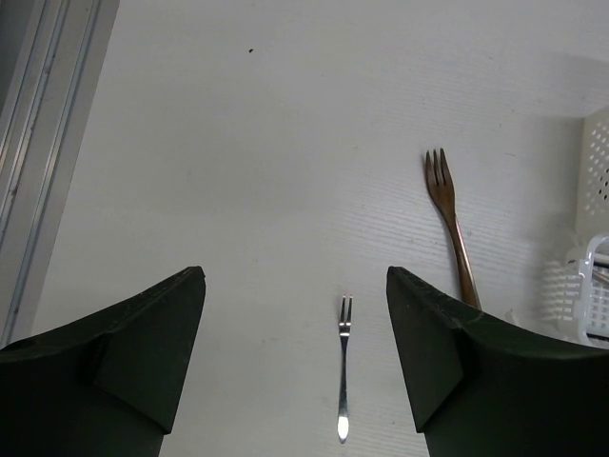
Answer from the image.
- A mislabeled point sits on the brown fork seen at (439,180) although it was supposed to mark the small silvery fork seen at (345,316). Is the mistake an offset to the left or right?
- right
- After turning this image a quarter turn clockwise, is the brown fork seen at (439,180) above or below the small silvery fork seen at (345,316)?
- below
